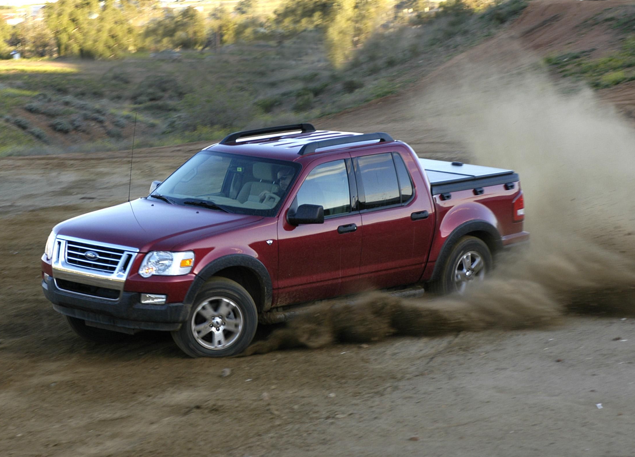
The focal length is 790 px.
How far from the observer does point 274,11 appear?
3011 inches

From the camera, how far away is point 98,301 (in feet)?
21.2

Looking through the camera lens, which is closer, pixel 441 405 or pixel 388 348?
pixel 441 405

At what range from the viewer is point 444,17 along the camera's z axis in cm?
5372

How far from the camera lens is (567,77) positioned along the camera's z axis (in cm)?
3003

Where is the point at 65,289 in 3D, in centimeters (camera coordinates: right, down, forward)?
(-214, 52, 672)

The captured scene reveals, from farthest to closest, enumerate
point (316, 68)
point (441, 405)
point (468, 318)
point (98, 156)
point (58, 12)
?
point (58, 12) → point (316, 68) → point (98, 156) → point (468, 318) → point (441, 405)

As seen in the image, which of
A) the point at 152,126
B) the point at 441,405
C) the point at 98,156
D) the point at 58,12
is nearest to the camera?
the point at 441,405

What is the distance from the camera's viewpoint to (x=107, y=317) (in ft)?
21.3

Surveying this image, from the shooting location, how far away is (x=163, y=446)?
4.97 m

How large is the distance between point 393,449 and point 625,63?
27.7 m

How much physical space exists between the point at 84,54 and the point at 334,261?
6168 centimetres

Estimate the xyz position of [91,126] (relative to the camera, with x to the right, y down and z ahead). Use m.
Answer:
(-11.94, -5.43, 41.90)

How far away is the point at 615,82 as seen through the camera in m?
26.8

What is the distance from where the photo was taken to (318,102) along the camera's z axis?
135 feet

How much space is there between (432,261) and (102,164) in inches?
606

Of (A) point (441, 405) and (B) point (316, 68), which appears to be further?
(B) point (316, 68)

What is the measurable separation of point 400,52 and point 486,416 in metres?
44.4

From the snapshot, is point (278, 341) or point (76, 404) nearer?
point (76, 404)

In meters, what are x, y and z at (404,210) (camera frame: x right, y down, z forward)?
(0.86, -0.17, 7.80)

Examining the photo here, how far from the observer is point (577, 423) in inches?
205

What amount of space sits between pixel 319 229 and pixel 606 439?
124 inches

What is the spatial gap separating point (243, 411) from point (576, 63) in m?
29.3
